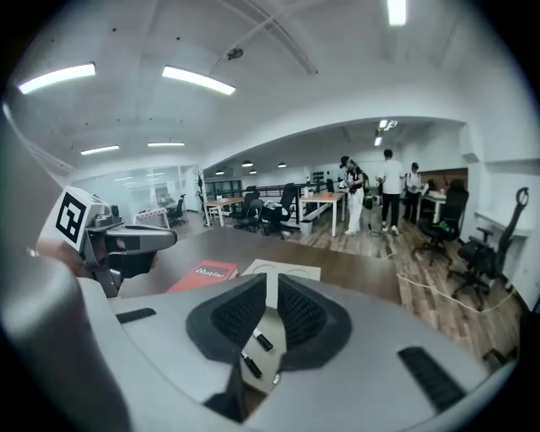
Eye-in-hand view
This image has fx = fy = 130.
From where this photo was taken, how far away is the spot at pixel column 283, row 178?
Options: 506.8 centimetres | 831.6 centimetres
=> 506.8 centimetres
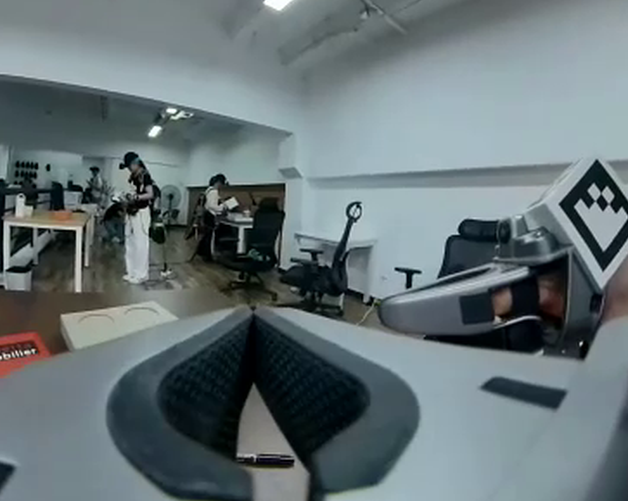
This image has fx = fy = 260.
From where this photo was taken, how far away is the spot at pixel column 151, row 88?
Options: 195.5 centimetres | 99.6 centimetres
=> 195.5 centimetres
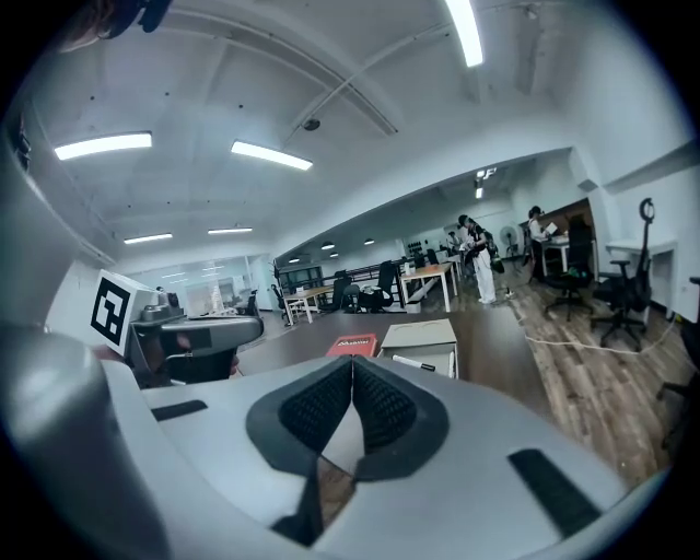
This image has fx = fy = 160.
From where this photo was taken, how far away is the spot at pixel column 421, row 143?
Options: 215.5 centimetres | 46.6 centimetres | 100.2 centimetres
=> 215.5 centimetres
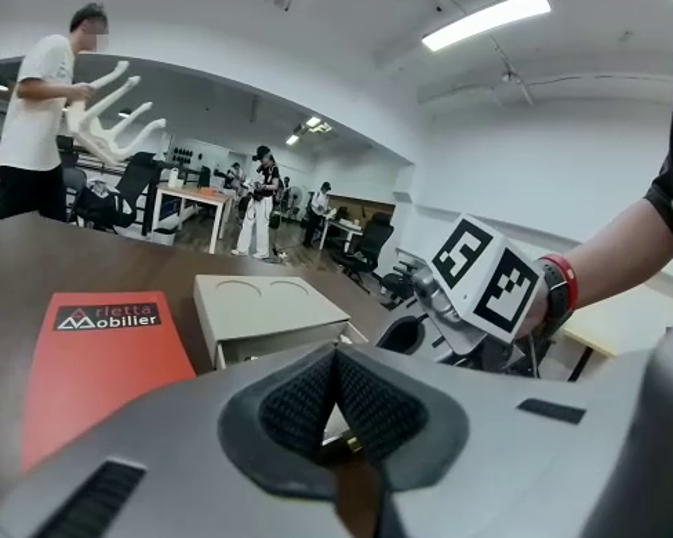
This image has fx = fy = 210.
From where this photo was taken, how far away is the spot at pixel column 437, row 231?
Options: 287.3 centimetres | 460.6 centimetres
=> 287.3 centimetres
